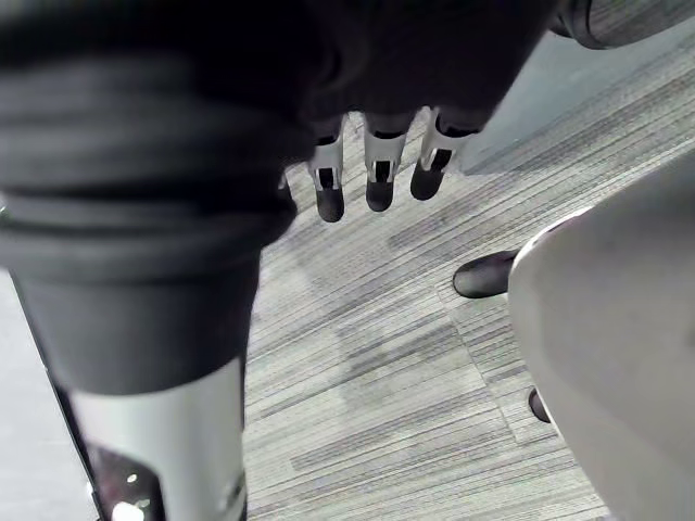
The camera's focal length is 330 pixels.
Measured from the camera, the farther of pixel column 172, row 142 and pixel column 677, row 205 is pixel column 677, row 205.
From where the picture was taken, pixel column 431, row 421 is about 637 mm away.
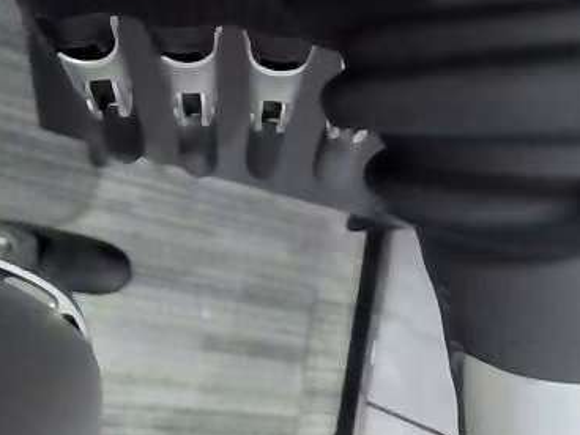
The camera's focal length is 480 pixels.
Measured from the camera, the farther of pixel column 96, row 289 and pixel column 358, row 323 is pixel column 358, row 323.
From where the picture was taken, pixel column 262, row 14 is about 72 mm away.
